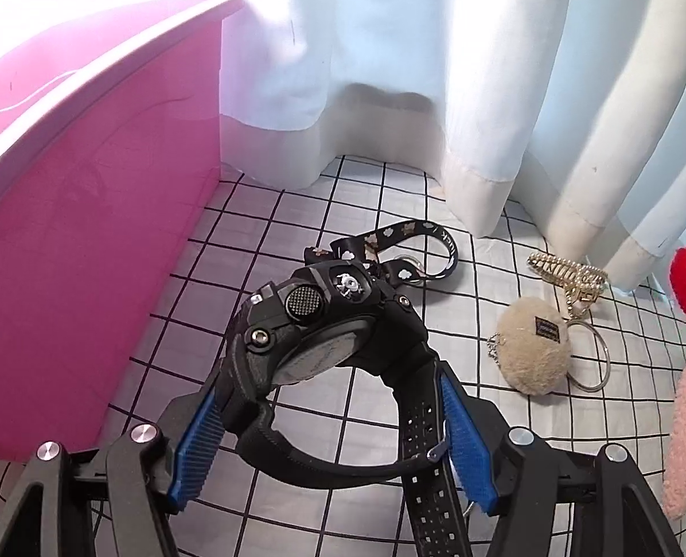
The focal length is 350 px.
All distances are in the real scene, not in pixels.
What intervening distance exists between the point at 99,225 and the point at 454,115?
0.28 meters

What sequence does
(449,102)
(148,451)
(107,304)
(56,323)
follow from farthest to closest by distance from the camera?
1. (449,102)
2. (107,304)
3. (56,323)
4. (148,451)

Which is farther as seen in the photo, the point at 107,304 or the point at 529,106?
the point at 529,106

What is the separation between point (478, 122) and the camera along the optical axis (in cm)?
24.6

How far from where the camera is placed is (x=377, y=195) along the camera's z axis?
345mm

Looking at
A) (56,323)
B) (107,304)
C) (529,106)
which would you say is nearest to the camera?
(56,323)

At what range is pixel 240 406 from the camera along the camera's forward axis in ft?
0.26

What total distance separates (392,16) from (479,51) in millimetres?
104

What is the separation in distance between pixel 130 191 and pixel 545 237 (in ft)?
1.26

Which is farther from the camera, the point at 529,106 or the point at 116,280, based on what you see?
the point at 529,106

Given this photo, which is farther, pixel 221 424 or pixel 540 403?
pixel 540 403

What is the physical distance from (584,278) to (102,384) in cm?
41.0

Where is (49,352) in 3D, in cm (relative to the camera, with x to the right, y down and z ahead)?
(-13.9, 3.6, 12.1)

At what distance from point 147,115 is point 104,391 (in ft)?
0.57

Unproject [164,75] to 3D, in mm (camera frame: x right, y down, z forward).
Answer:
(-99, -113, 154)

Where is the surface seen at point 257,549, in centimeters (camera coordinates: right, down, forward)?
(-5.0, 16.3, 16.0)

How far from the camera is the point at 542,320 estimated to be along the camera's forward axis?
0.23 meters

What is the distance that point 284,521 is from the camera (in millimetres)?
174

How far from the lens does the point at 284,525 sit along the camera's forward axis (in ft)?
0.57

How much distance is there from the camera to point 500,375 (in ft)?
0.81

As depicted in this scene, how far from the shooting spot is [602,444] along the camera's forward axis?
217 millimetres

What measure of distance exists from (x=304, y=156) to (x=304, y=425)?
0.23m

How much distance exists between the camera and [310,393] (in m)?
0.23
